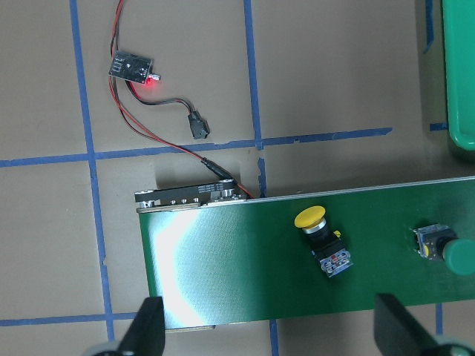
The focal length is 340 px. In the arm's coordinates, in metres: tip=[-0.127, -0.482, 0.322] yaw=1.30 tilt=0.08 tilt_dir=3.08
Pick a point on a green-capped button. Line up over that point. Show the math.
Green-capped button: at (459, 251)
Spot straight below the gripper: (255, 218)
Offset right in the image ≈ 0.219 m
Offset up in the image ≈ -0.035 m
Image right, in the arm's axes = (cos(yaw), sin(yaw)) = (cos(1.30), sin(1.30)) = (0.267, 0.964)
Image up, in the arm's axes = (-sin(yaw), cos(yaw)) = (-0.964, 0.267)
Move = offset right · image right + offset up · image up = 0.219 · (0.267, 0.964) + (-0.035) · (-0.964, 0.267) = (0.092, 0.202) m
New position = tip + move = (-0.127, -0.482) + (0.092, 0.202) = (-0.035, -0.280) m
Distance to move = √(0.092² + 0.202²) = 0.222 m
Already lined up (within 0.02 m)? 0.222 ≥ 0.02, so no
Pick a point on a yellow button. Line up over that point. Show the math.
Yellow button: at (310, 215)
Spot straight below the gripper: (255, 218)
Offset right in the image ≈ 0.067 m
Offset up in the image ≈ 0.002 m
Image right, in the arm's axes = (cos(yaw), sin(yaw)) = (cos(1.30), sin(1.30)) = (0.267, 0.964)
Image up, in the arm's axes = (-sin(yaw), cos(yaw)) = (-0.964, 0.267)
Move = offset right · image right + offset up · image up = 0.067 · (0.267, 0.964) + 0.002 · (-0.964, 0.267) = (0.016, 0.065) m
New position = tip + move = (-0.127, -0.482) + (0.016, 0.065) = (-0.111, -0.417) m
Distance to move = √(0.016² + 0.065²) = 0.067 m
Already lined up (within 0.02 m)? 0.067 ≥ 0.02, so no
